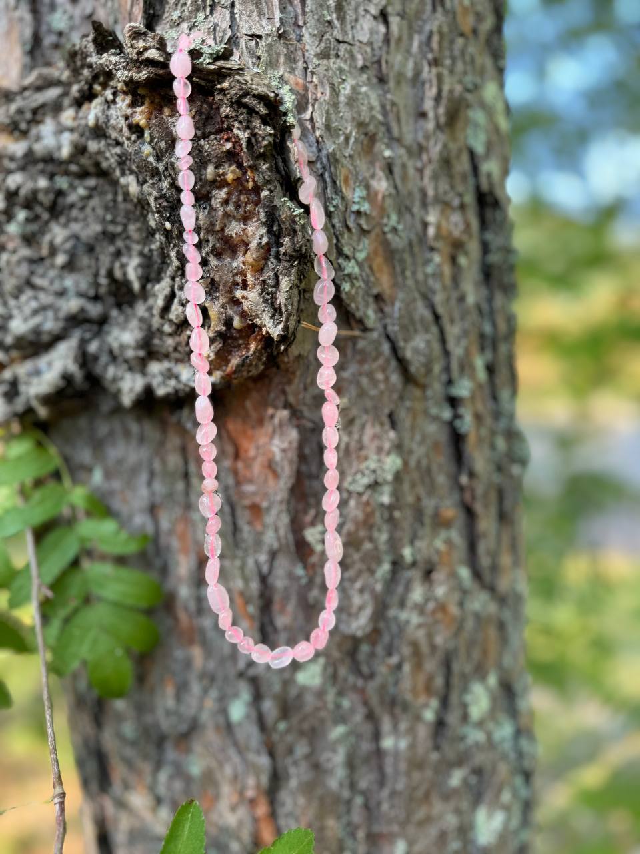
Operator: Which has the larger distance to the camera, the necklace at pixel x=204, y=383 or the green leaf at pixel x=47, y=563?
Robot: green leaf
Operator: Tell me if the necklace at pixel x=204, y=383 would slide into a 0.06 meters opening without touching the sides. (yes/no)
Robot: Yes
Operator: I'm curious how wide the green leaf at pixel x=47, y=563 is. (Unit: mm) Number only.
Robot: 13
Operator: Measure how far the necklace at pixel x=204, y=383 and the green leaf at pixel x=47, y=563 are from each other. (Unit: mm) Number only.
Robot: 107
